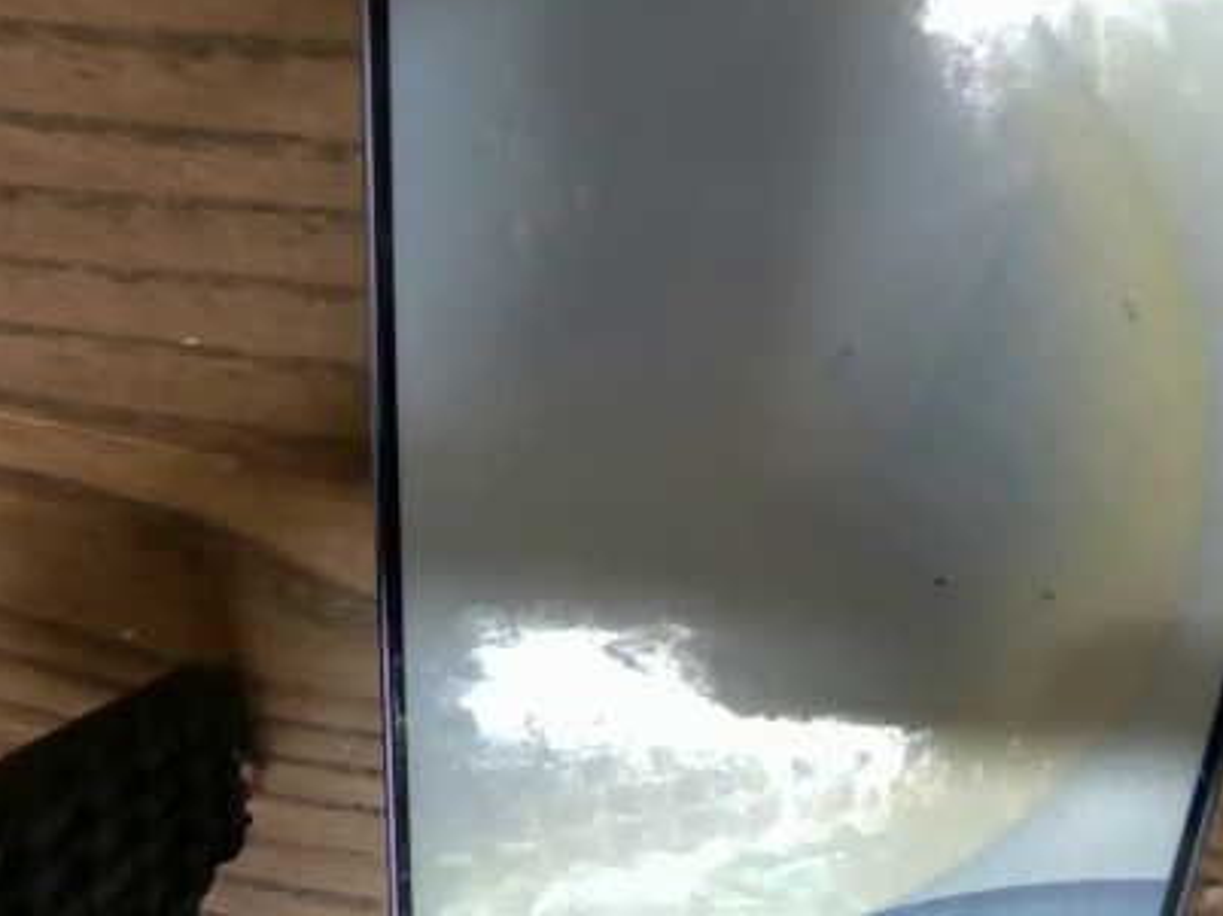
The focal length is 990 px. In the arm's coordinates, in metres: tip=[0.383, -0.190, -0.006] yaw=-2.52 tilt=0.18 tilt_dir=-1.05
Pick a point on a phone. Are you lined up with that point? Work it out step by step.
Phone: at (886, 111)
Spot straight below the gripper: (707, 720)
Gap right in the image ≈ 0.013 m
Gap up in the image ≈ 0.057 m
Image right, in the arm's axes = (cos(yaw), sin(yaw)) = (cos(-2.52), sin(-2.52)) = (-0.813, -0.582)
Image up, in the arm's axes = (-sin(yaw), cos(yaw)) = (0.582, -0.813)
Move = gap right × image right + gap up × image up = 0.013 × (-0.813, -0.582) + 0.057 × (0.582, -0.813) = (0.023, -0.054) m
Target = tip + move = (0.383, -0.190) + (0.023, -0.054) = (0.406, -0.244) m
Length of the move = √(0.023² + (-0.054)²) = 0.059 m
Lined up (within 0.02 m)? 0.059 ≥ 0.02, so no
